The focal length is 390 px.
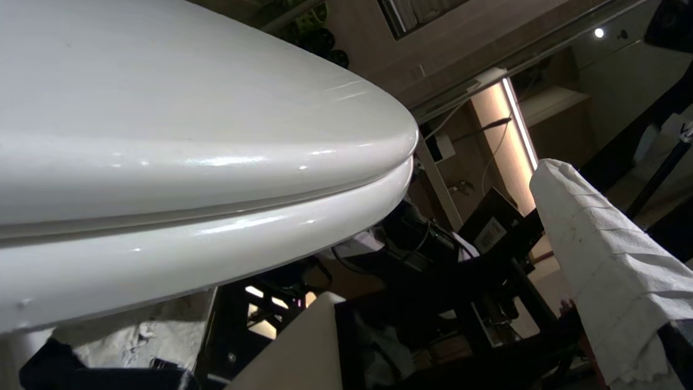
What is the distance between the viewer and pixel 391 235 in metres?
0.583

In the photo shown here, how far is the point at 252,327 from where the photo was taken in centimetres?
52.8

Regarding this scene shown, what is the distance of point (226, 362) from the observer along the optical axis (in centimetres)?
46.6

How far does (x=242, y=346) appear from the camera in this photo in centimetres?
49.7
